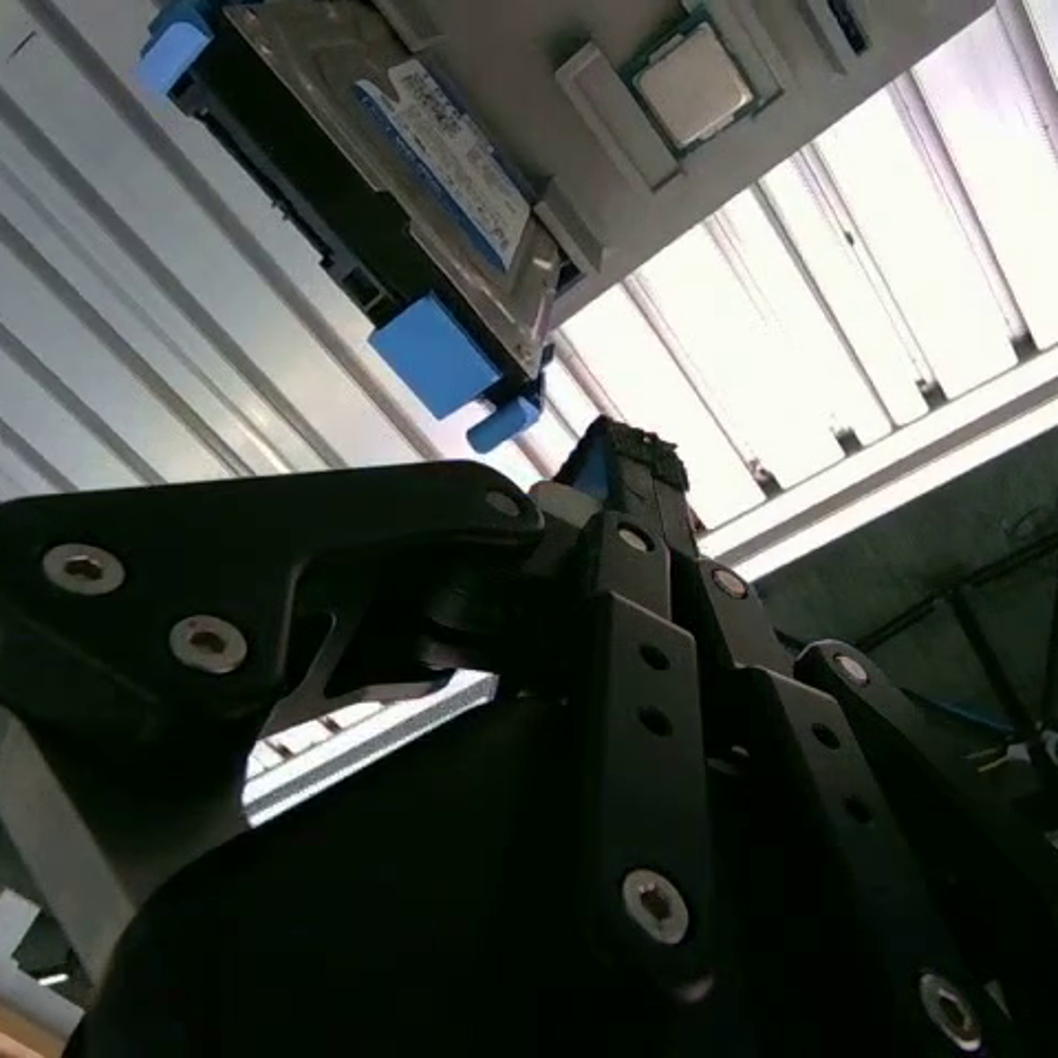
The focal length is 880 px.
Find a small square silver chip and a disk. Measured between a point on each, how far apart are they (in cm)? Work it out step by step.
Small square silver chip: pixel (688, 84), depth ≈ 30.1 cm
Disk: pixel (430, 133), depth ≈ 24.6 cm
Offset in the image plane ≈ 9.1 cm
Depth offset = 30.1 - 24.6 = 5.5 cm
Straight-line distance = √(offset in the image plane² + depth offset²) = √(9.1² + 5.5²) = 10.6 cm
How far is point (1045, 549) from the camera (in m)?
1.33
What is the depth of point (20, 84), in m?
0.33
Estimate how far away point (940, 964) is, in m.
0.07
